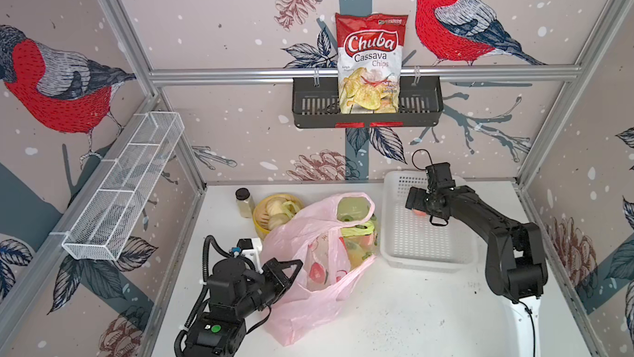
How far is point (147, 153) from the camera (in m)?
0.878
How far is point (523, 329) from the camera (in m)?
0.635
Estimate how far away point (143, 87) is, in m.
0.947
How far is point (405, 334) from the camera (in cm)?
88.3
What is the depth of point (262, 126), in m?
1.116
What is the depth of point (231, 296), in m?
0.587
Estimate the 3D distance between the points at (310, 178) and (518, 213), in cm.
74.3
